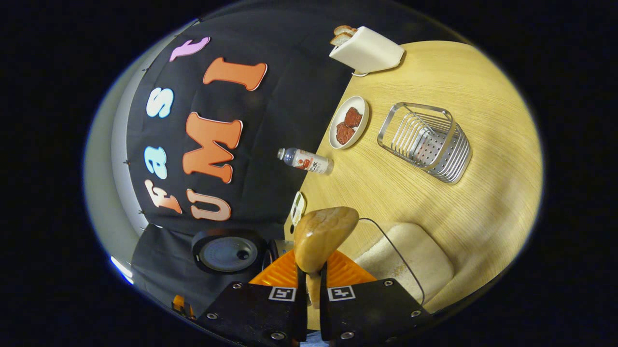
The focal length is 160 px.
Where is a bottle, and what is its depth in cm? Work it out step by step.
Pixel: (305, 161)
Edge pixels: (278, 152), (332, 169)
Size in pixels = √((332 - 278)² + (169 - 152)²) = 57 px
Physical size ≈ 18.2 cm
Depth = focal length × physical size / size in pixels = 160 × 18.2 / 57 = 51.1 cm
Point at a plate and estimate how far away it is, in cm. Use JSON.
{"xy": [348, 123], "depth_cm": 44.7}
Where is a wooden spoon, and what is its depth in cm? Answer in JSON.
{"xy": [320, 236], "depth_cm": 8.3}
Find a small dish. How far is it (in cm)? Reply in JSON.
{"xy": [298, 207], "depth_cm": 72.7}
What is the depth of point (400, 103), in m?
0.14
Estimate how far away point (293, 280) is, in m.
0.08
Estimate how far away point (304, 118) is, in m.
0.64
